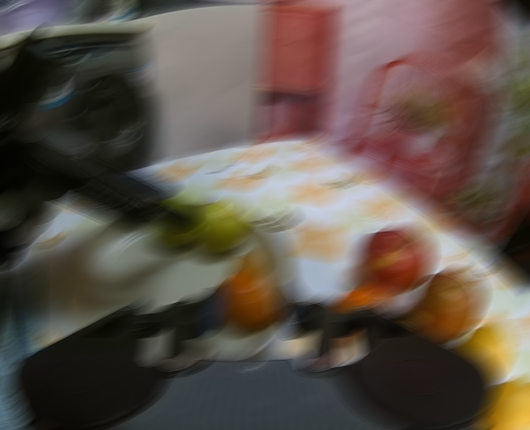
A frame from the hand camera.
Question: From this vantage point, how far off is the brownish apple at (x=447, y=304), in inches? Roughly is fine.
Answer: Approx. 6 inches.

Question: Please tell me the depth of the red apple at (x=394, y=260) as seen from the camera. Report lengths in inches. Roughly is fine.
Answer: Approx. 7 inches.

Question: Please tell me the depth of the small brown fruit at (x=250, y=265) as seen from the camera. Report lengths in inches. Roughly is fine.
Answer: Approx. 8 inches.

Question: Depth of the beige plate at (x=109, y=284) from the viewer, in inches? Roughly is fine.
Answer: Approx. 8 inches.

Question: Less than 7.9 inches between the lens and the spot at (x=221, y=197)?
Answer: No.

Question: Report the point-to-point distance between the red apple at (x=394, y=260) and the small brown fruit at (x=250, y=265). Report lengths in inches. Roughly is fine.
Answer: Approx. 5 inches.

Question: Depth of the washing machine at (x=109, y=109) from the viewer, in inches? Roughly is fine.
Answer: Approx. 35 inches.

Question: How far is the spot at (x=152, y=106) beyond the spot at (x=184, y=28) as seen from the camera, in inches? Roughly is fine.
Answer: Approx. 10 inches.

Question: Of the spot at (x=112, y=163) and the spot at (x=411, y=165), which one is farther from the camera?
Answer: The spot at (x=411, y=165).

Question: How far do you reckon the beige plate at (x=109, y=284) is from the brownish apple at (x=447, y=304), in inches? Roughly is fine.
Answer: Approx. 11 inches.

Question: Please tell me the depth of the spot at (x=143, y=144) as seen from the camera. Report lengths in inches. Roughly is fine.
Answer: Approx. 41 inches.

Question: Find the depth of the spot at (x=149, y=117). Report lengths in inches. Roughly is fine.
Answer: Approx. 41 inches.

